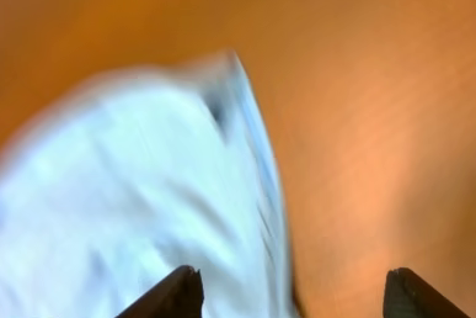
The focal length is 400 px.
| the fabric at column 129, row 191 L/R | Left |
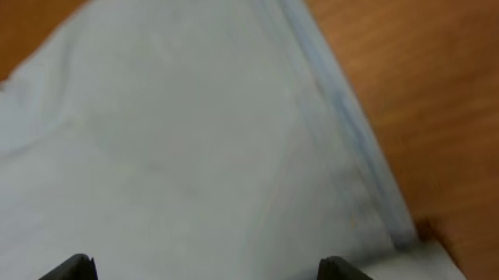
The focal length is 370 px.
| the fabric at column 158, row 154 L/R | Left |
